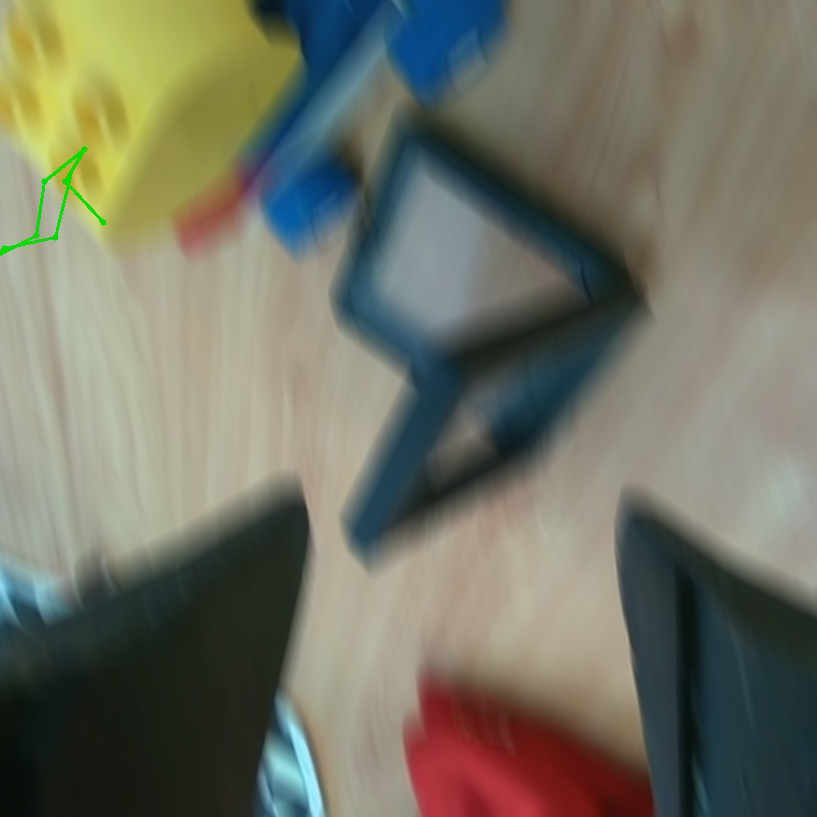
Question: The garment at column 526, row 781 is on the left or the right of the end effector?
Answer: Right.

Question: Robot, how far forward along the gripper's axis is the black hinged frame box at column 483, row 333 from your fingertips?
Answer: About 2.8 cm.

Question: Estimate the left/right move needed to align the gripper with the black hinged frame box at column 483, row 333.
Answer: Right by 0.4 cm.

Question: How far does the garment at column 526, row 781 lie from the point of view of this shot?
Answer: About 28.2 cm.

